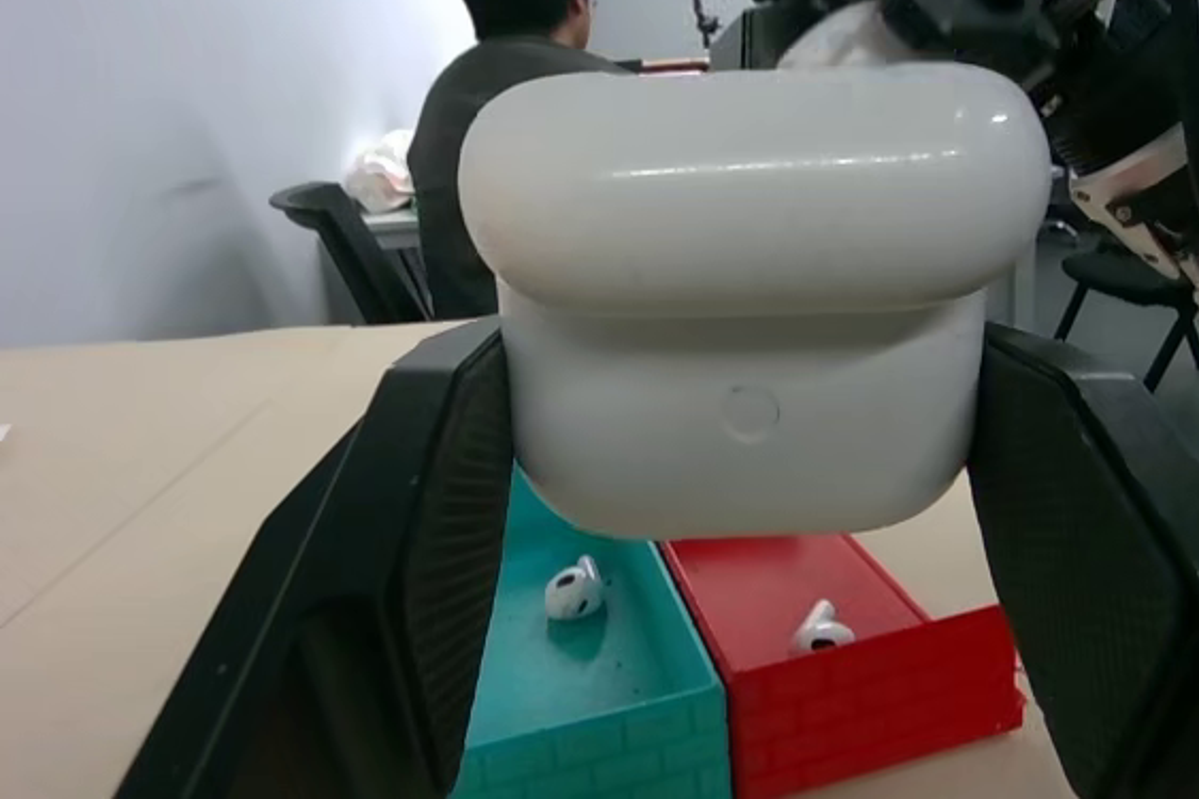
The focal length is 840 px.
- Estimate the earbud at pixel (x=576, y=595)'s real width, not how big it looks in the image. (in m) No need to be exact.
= 0.02
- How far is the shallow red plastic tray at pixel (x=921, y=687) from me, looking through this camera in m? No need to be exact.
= 0.23
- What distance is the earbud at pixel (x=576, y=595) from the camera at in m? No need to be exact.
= 0.30
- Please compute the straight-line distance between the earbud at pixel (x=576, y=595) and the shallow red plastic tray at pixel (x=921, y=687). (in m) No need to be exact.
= 0.12
